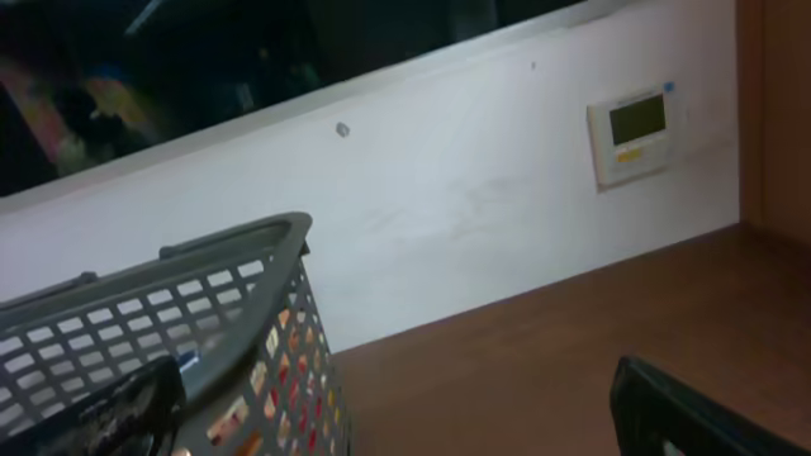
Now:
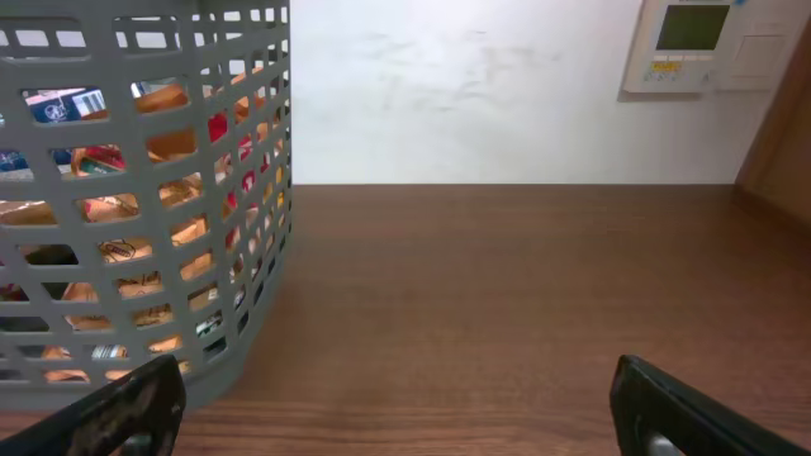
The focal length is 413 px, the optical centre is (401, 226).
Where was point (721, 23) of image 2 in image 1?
[662, 108]
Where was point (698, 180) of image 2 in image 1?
[703, 231]
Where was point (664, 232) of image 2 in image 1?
[686, 308]
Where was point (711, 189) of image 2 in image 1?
[718, 237]
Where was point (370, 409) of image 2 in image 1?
out of view
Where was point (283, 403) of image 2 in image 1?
out of view
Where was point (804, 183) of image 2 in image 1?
[802, 215]
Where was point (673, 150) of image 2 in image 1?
[667, 214]
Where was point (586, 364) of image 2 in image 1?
out of view
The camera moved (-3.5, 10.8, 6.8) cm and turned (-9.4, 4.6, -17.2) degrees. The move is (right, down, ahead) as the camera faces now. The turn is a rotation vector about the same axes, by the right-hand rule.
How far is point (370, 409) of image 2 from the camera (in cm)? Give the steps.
Match in image 1: out of view, so can't triangulate
Estimated depth ~ 28.2 cm
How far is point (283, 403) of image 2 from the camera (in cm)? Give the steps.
Match in image 1: out of view, so can't triangulate
Estimated depth ~ 28.4 cm
